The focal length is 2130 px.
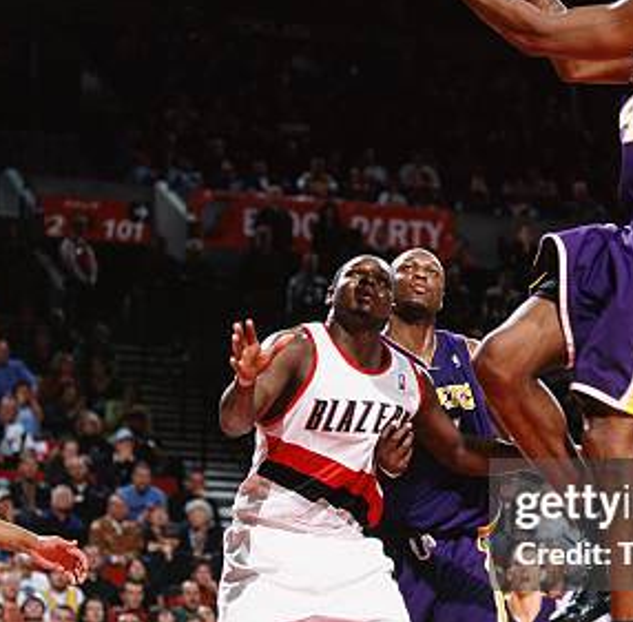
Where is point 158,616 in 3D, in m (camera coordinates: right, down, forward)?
(-0.97, 1.87, 13.07)

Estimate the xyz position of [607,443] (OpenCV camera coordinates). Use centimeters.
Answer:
(78, 36, 569)

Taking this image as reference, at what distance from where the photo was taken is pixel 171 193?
22.3m

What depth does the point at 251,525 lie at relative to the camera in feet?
22.1

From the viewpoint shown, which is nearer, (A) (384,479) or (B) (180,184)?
(A) (384,479)

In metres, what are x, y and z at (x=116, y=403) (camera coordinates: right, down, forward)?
(-1.61, 0.75, 17.17)

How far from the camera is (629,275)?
18.8 feet

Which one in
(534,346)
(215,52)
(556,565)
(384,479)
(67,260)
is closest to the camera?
(534,346)

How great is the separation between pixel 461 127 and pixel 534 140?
35.5 inches

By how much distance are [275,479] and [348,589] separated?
42 centimetres

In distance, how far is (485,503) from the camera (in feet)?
24.9

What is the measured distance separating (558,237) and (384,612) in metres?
1.47

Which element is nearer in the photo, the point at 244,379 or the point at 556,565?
the point at 244,379

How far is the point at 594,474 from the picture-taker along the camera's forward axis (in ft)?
19.4

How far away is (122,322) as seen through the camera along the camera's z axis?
1931 cm

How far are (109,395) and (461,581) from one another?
10.2 metres

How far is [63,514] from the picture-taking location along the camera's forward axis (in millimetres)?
14277

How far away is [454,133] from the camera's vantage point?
25147mm

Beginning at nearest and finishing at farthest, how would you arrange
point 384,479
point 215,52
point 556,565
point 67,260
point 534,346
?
point 534,346 < point 384,479 < point 556,565 < point 67,260 < point 215,52

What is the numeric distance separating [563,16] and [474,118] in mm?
20020

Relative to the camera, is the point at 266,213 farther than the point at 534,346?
Yes

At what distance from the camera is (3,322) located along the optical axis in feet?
59.5

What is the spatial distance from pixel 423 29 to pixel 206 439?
32.1ft
